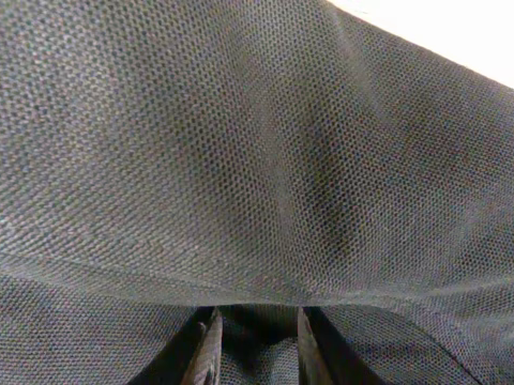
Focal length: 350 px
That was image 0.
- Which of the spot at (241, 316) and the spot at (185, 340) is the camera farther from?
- The spot at (241, 316)
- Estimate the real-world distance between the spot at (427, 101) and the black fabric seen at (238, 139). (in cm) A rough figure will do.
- Approximately 5 centimeters
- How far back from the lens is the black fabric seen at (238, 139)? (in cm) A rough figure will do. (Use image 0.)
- Approximately 8 centimeters
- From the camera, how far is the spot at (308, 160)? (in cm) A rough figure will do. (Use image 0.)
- Approximately 9 centimeters
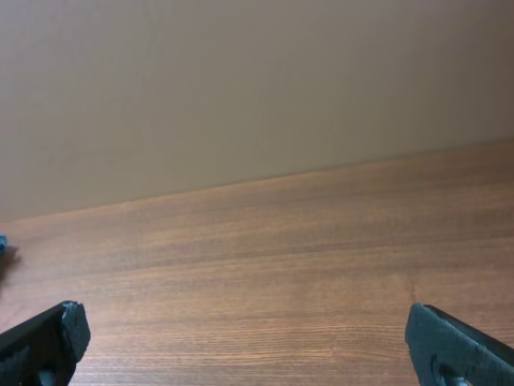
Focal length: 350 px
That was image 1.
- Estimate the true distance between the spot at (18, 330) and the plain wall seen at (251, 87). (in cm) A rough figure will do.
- Approximately 54 centimeters
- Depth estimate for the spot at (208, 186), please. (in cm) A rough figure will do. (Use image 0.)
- Approximately 8 centimeters
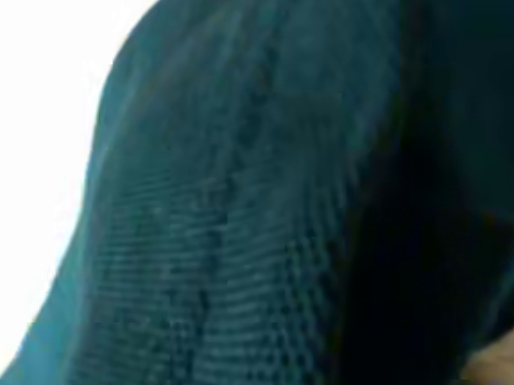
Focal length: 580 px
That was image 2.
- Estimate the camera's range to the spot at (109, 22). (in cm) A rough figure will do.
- Approximately 23 centimeters
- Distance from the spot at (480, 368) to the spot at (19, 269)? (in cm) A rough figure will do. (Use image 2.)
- Approximately 25 centimeters
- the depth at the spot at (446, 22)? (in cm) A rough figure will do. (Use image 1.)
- Approximately 49 centimeters
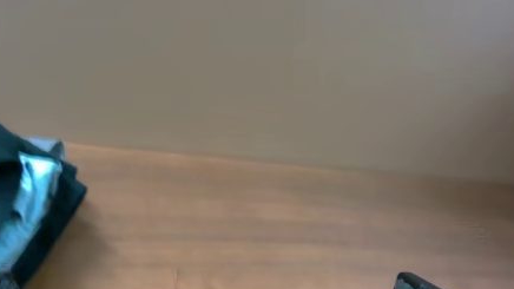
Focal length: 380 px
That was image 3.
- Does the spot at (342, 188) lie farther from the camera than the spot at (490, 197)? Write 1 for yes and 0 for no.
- 0
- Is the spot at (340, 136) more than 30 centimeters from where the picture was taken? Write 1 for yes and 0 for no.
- 1
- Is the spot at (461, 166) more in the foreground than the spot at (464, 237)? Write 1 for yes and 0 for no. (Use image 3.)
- 0
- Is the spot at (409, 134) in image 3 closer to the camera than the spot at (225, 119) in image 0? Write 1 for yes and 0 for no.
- 0
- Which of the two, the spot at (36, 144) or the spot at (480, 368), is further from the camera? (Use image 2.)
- The spot at (36, 144)
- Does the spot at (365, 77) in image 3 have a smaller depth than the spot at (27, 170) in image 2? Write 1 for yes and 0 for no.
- 0
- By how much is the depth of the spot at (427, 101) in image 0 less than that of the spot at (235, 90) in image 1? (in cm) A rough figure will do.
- 48 centimeters
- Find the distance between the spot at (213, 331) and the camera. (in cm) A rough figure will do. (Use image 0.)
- Approximately 8 centimeters
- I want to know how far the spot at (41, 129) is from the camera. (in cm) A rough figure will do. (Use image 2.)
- Approximately 27 centimeters
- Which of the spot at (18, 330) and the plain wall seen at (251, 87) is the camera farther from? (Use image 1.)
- The plain wall seen at (251, 87)
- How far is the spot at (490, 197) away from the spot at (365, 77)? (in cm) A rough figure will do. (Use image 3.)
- Approximately 38 centimeters
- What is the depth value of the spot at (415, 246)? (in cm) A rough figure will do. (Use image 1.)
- Approximately 39 centimeters
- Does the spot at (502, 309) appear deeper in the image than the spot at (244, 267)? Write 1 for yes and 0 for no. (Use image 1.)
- 0
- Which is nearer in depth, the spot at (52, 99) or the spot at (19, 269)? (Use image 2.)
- The spot at (52, 99)
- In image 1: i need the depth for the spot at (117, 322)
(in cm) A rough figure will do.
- Approximately 38 centimeters
